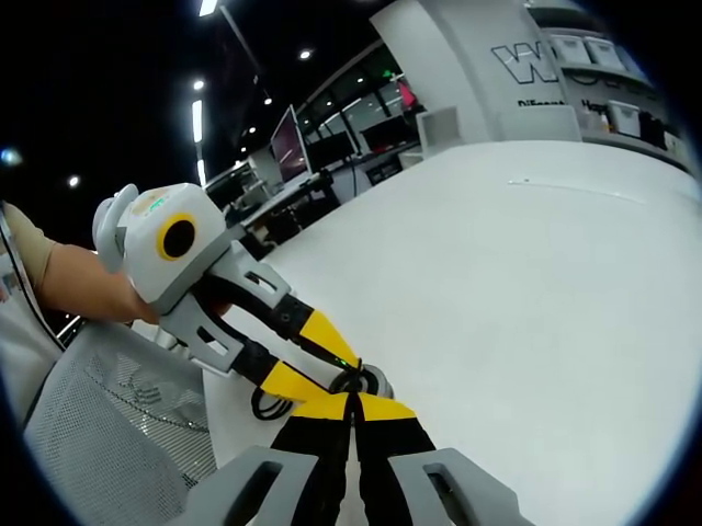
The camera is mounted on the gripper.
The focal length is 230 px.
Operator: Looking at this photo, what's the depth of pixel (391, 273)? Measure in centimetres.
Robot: 26 cm
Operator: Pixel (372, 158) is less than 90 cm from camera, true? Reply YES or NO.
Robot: NO
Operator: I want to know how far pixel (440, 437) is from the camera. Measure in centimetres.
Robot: 10 cm
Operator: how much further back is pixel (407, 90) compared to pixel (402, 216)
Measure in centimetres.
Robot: 123 cm
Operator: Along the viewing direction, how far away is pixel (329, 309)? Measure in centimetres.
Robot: 25 cm
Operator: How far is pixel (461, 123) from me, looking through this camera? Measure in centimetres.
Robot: 140 cm
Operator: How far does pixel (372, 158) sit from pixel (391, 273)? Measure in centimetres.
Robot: 188 cm
